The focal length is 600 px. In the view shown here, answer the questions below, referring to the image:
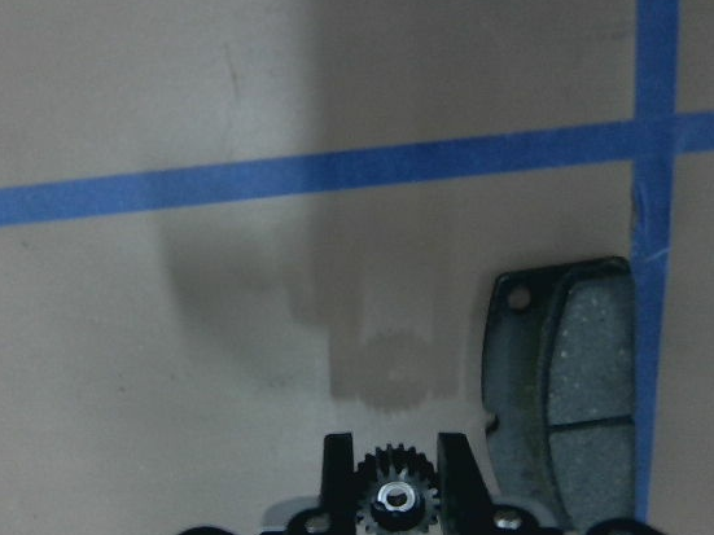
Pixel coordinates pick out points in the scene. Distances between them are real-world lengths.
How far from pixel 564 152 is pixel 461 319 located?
2.03 inches

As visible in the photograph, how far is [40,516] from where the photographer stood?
0.615 feet

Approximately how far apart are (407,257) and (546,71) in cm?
5.7

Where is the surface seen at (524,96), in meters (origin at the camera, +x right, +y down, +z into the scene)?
(0.041, -0.042, 0.146)

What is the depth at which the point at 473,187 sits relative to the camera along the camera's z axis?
0.504ft

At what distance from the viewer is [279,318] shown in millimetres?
165

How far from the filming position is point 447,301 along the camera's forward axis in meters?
0.165

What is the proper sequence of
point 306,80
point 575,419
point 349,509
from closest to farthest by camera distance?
1. point 349,509
2. point 306,80
3. point 575,419

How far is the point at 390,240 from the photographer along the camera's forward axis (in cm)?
15.8

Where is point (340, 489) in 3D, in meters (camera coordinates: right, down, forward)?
(-0.004, 0.047, 0.129)

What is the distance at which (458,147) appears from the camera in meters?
0.150

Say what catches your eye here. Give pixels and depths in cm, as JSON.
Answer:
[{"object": "small black bearing gear", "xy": [394, 501], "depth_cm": 15.1}]

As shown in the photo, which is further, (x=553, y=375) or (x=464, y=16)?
(x=553, y=375)

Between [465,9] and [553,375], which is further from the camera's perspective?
[553,375]

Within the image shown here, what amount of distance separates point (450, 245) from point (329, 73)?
0.054 m

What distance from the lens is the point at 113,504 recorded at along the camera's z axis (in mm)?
187

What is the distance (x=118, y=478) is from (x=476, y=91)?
5.99 inches

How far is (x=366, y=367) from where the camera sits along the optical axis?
0.563 feet
